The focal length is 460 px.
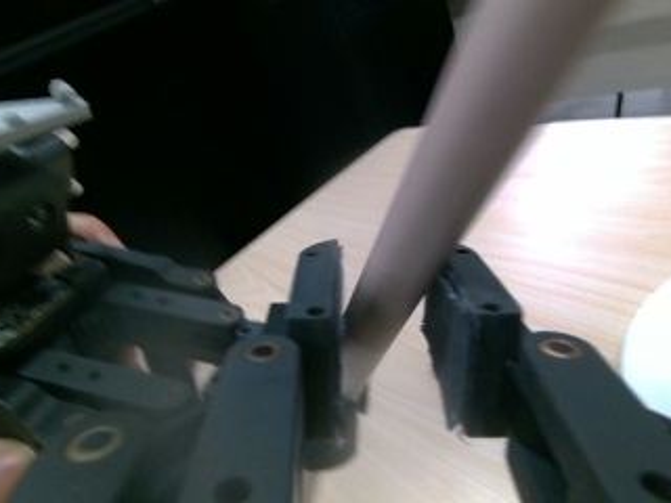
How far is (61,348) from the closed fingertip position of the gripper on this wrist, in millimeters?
97

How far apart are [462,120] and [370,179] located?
1.757ft

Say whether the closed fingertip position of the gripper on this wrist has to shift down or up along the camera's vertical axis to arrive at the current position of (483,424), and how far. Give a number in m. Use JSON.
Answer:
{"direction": "down", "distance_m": 0.022}

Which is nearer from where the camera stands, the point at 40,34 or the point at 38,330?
the point at 38,330

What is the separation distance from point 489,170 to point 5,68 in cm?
127.0

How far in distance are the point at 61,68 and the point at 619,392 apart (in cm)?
131.1

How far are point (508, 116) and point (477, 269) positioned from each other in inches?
1.37

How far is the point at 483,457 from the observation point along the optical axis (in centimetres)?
23.5

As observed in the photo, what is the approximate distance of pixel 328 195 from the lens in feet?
2.008

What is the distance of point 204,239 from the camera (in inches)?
54.06

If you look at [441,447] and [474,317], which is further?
[441,447]

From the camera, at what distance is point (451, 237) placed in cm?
8.1

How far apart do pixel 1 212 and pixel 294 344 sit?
0.097 meters

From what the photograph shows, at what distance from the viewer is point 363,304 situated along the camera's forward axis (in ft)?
0.325

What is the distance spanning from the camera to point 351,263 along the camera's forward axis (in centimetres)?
45.2

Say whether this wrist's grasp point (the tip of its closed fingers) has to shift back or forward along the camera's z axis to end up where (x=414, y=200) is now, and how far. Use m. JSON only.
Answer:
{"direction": "back", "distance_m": 0.034}

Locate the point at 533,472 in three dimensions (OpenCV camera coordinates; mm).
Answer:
(30, 33, 67)

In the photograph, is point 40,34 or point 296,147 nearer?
point 40,34

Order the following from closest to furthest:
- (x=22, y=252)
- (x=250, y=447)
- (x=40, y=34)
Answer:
1. (x=250, y=447)
2. (x=22, y=252)
3. (x=40, y=34)

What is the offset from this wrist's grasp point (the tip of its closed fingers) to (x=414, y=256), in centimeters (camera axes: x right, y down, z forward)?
(0.4, -0.8, -2.8)

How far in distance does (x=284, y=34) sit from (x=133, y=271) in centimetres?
146.6

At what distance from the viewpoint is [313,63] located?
1.490 meters

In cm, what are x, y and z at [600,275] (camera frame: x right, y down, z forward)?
(17.8, 1.6, 30.1)

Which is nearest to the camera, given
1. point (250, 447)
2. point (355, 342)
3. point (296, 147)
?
point (250, 447)

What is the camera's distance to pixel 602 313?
0.276 m

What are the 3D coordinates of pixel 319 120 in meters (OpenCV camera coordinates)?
(-0.054, -0.460, 1.600)

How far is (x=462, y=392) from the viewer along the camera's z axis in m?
0.080
